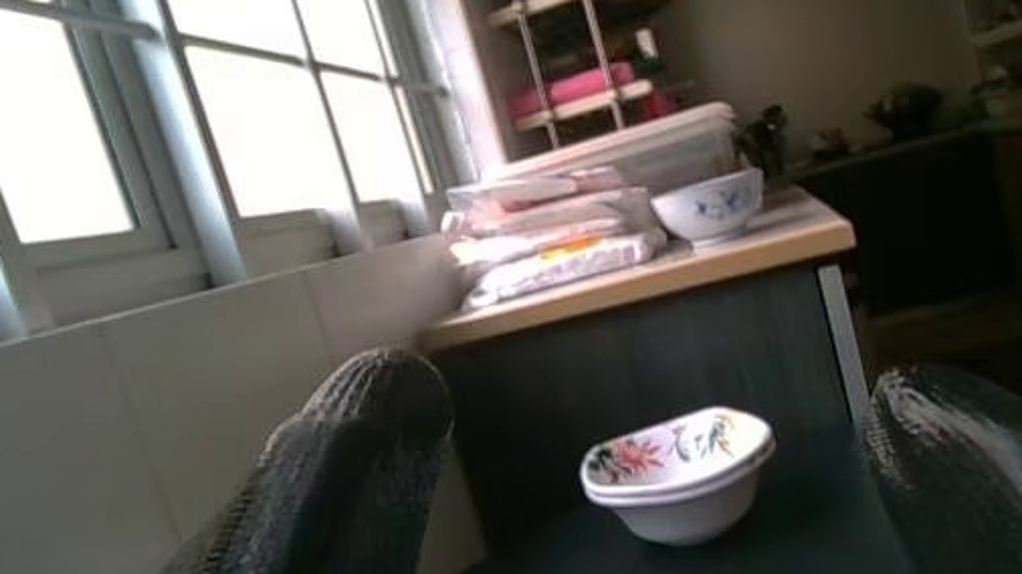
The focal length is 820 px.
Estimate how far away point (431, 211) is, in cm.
105.1
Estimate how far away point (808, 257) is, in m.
0.746
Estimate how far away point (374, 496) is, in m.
0.077
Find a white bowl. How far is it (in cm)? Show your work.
Location: (707, 213)
Edge pixels: (666, 226), (762, 195)
Size in the image = sqrt((762 - 666)**2 + (226 - 195)**2) = 101 px
True size ~ 10.3 cm
Depth = focal length * true size / size in the image = 820 * 10.3 / 101 = 83.6 cm
